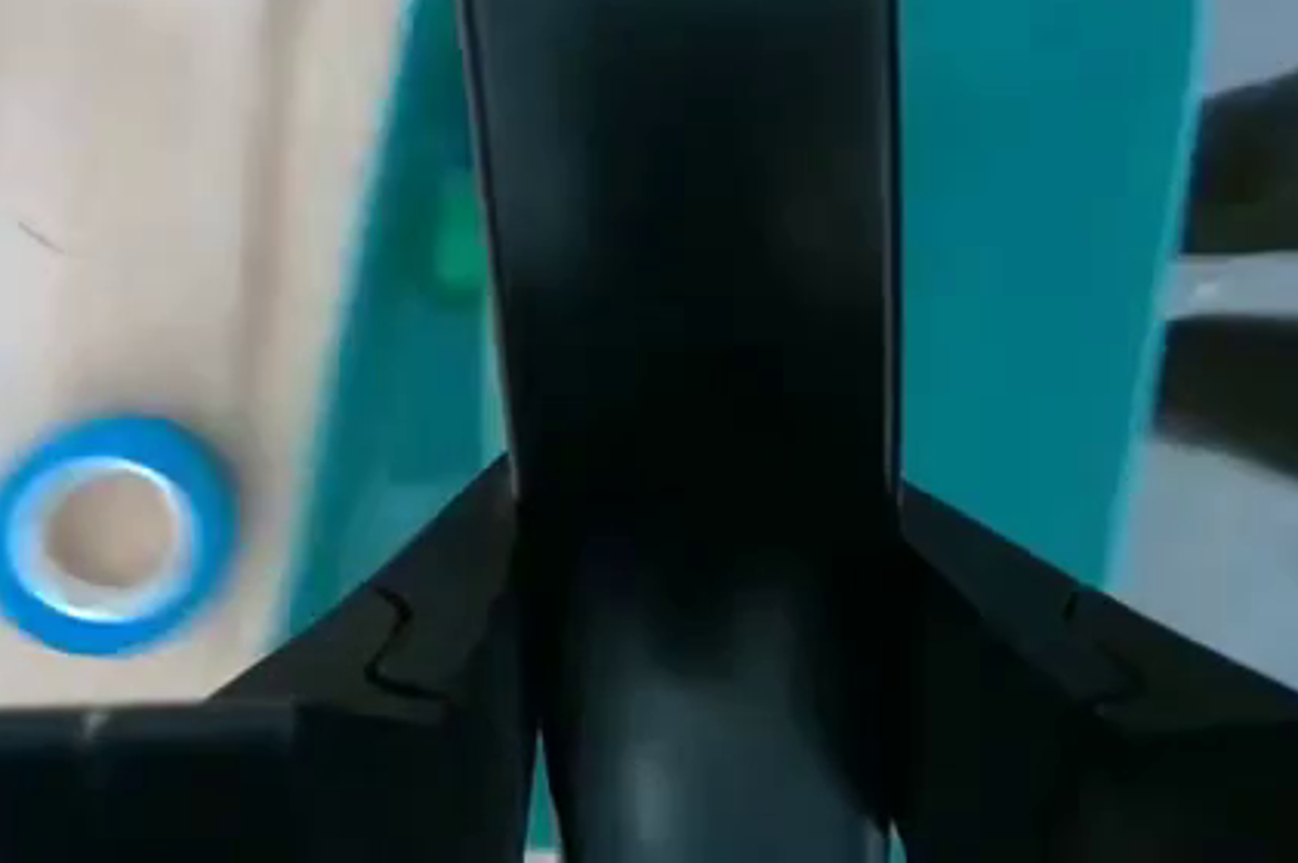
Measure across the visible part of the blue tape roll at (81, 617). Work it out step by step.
Physical size ≈ 6.3 cm
Edges: (107, 417), (107, 654)
Apparent size = 654 − 417 = 237 px
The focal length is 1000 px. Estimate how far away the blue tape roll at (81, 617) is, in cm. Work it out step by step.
Depth = focal length × physical size ÷ apparent size = 1000 × 6.3 ÷ 237 = 26.6 cm
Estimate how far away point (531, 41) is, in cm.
6.8
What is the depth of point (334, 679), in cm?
6.1
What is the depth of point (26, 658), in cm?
28.0
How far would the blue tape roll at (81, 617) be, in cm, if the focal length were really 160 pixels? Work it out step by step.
Depth = focal length × physical size ÷ apparent size = 160 × 6.3 ÷ 237 = 4.3 cm
